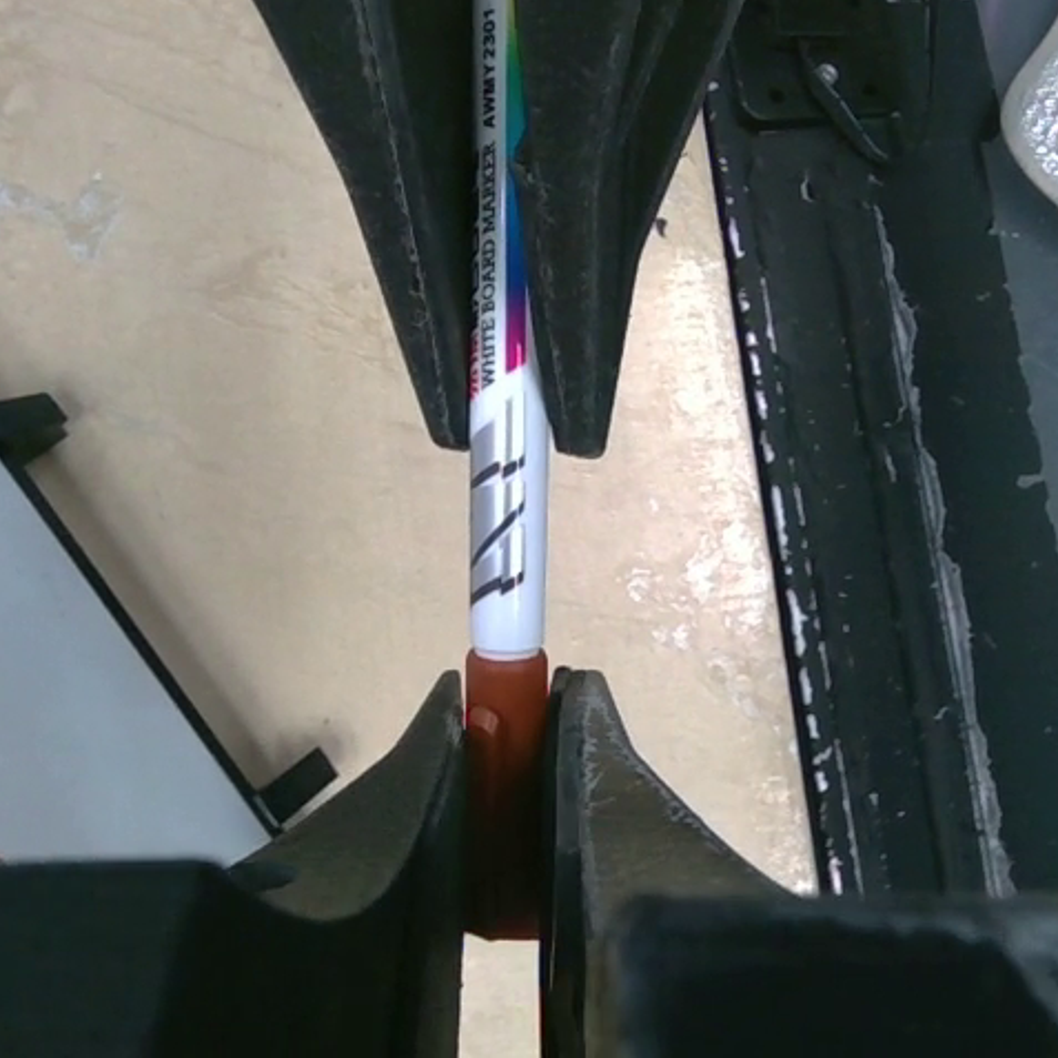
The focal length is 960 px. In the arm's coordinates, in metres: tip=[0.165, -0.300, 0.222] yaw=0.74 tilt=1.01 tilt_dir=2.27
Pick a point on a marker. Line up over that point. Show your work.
Marker: pixel (506, 668)
Going straight down, the gripper lands at: (532, 695)
Gap right in the picture: about -0.004 m
Gap up in the picture: about 0.003 m
Picture right, in the arm's axes = (cos(yaw), sin(yaw)) = (cos(0.74), sin(0.74)) = (0.738, 0.674)
Picture up, in the arm's axes = (-sin(yaw), cos(yaw)) = (-0.674, 0.738)
Move = gap right * picture right + gap up * picture up = -0.004 * (0.738, 0.674) + 0.003 * (-0.674, 0.738) = (-0.005, 0.000) m
New position = tip + move = (0.165, -0.300) + (-0.005, 0.000) = (0.160, -0.300) m
Distance to move = sqrt((-0.005)^2 + 0.000^2) = 0.005 m
Lined up already (within 0.02 m)? 0.005 < 0.02, so yes
